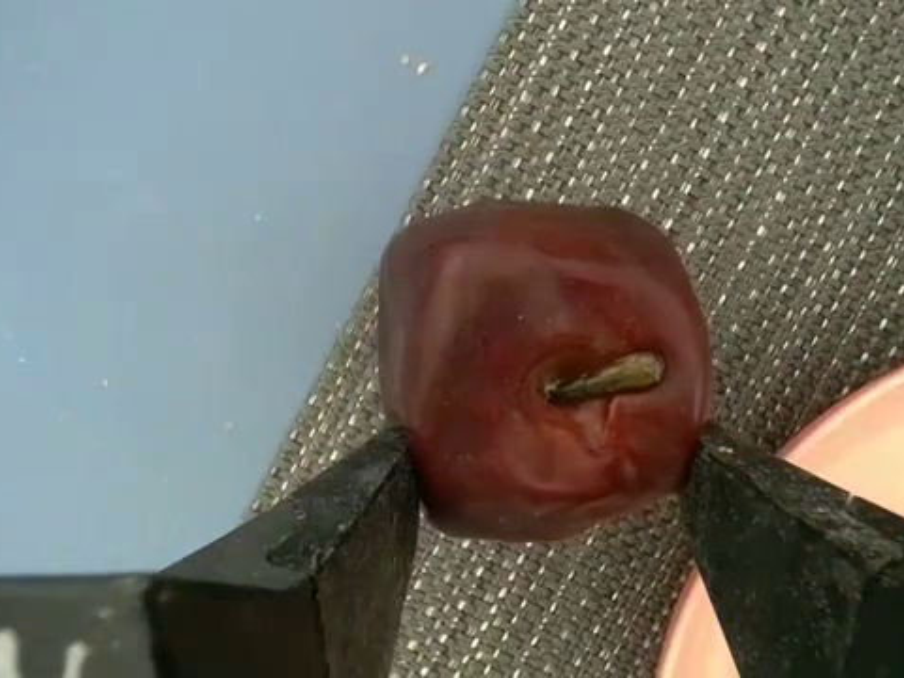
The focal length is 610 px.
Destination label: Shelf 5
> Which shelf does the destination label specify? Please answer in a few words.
Shelf 5
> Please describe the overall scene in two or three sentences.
A dark red, glossy fruit with a short stem is positioned between two black gripper jaws above a grey textured mat. A plain blue surface with a few small specks occupies the left side. Part of a pink object with a curved rim is visible at the lower right.
> Quick one: is the small dark red fruit at (545, 368) under 0.8 inches wide?
No.
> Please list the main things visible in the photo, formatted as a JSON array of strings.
["dark red fruit with a short stem", "black gripper jaws", "grey textured mat", "blue surface", "pink round-edged object"]
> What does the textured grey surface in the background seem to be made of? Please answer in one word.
Fabric
> What distance separates the small dark red fruit at (545, 368) from the camera? Tell me briefly.
3.5 inches or so.
